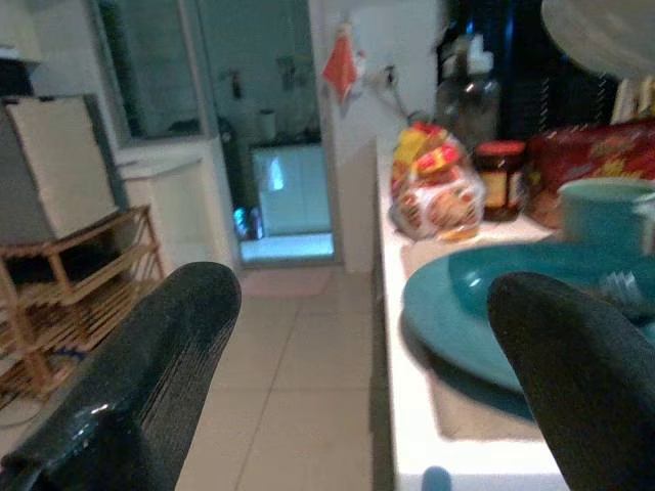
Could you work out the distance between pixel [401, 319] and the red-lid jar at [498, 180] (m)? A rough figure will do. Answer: 0.32
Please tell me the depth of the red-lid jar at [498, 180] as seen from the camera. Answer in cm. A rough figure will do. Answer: 58
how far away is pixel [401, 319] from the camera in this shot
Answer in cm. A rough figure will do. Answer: 36
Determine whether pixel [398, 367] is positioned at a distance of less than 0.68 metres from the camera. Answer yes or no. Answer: Yes.
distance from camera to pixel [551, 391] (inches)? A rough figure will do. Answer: 3
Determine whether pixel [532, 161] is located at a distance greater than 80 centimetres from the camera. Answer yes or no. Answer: No.
